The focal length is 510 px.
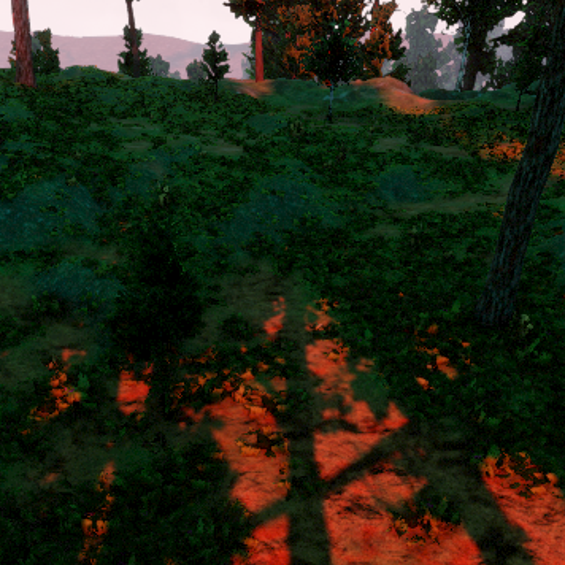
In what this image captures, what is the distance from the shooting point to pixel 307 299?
13.9 m

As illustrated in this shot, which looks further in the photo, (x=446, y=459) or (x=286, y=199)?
(x=286, y=199)

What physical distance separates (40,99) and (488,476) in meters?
25.0

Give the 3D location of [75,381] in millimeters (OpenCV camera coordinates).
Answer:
(-4031, 1939, 9451)

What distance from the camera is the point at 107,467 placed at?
7789 mm

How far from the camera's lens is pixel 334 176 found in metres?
21.0

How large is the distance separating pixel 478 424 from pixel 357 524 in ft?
10.8

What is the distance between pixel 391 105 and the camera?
37046mm

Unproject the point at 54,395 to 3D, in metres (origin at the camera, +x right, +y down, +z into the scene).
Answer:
(-4.31, 2.15, 9.13)

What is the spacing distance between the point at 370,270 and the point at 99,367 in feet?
26.7

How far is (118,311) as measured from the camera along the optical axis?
7.89 metres

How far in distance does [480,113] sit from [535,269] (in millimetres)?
20491

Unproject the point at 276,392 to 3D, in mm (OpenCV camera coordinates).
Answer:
(-127, 2229, 9957)

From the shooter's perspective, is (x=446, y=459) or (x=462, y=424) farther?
(x=462, y=424)

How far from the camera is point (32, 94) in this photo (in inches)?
1011

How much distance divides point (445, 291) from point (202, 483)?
8625 mm

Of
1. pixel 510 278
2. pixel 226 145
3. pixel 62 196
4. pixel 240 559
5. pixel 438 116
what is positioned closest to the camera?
pixel 240 559

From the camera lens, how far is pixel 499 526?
739cm

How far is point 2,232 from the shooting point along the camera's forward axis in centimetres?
1464

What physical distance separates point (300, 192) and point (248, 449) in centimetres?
1258

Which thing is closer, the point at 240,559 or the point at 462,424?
the point at 240,559

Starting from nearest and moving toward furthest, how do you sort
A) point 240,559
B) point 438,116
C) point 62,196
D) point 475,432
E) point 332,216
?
point 240,559, point 475,432, point 62,196, point 332,216, point 438,116

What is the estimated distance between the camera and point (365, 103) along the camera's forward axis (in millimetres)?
38470
